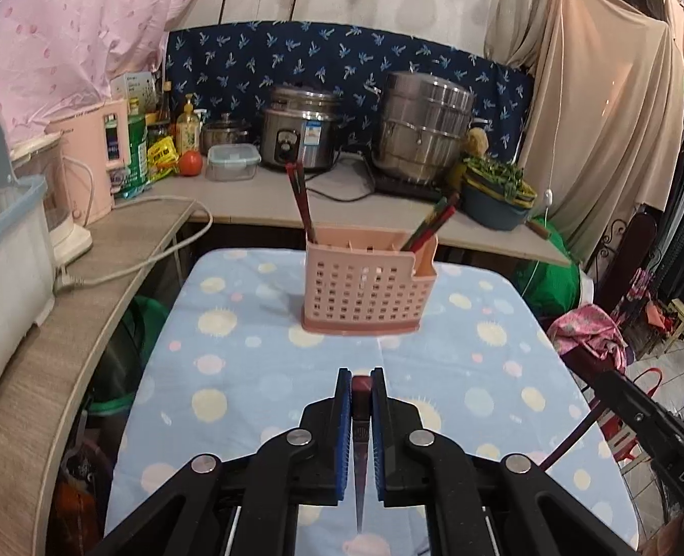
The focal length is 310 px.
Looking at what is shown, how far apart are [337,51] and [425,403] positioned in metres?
1.11

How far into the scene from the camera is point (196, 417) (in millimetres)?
312

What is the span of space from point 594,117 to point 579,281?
2.312 feet

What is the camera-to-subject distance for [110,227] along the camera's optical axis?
1.626 feet

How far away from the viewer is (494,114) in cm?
99.1

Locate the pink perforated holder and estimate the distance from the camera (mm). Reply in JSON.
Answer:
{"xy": [368, 291], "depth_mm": 418}

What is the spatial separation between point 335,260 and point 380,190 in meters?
0.54

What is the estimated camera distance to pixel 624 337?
101.8 cm

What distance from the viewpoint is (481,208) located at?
0.81m

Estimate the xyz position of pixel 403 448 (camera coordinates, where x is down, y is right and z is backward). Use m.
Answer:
(0.045, 0.016, -0.073)

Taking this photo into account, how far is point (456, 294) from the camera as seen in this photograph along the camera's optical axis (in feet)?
1.90

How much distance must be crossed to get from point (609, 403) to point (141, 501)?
0.41m

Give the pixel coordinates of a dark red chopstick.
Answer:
(360, 484)

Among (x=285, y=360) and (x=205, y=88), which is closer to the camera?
(x=285, y=360)

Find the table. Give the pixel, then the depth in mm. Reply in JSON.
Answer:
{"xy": [238, 372], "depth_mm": 376}

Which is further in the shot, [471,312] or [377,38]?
[377,38]

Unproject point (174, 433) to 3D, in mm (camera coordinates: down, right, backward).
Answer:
(174, -196, -289)

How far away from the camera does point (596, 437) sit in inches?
12.52

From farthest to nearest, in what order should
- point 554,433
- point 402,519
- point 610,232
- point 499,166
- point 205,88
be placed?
1. point 610,232
2. point 205,88
3. point 499,166
4. point 554,433
5. point 402,519

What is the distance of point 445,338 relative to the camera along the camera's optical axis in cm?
47.1
